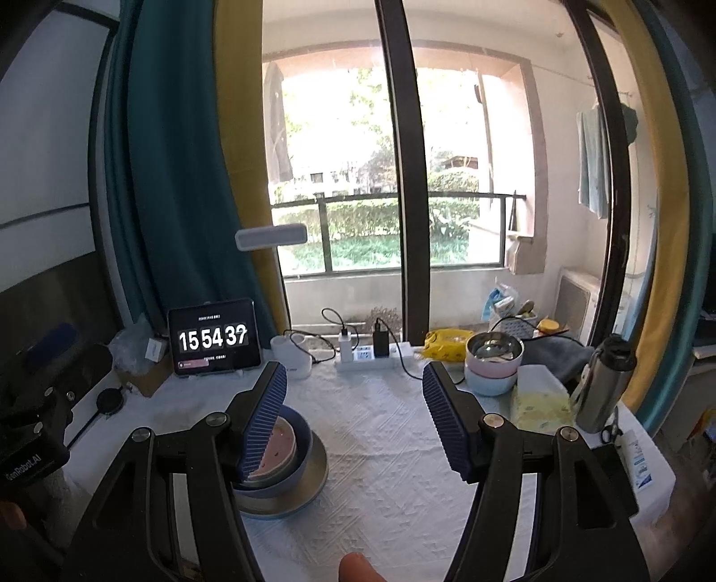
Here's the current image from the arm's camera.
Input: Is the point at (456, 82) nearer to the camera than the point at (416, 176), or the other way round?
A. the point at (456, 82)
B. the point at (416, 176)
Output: B
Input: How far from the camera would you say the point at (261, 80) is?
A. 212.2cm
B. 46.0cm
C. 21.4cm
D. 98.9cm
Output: B
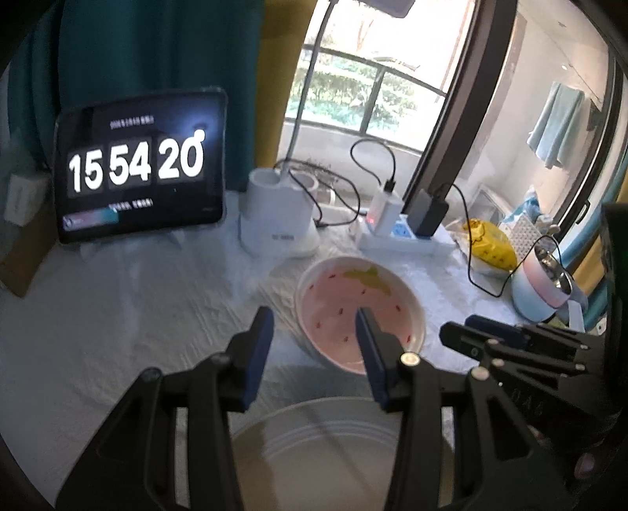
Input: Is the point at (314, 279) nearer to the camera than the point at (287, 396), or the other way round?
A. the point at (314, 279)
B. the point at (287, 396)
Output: B
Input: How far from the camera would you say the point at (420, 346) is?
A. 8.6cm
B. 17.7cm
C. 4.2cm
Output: B
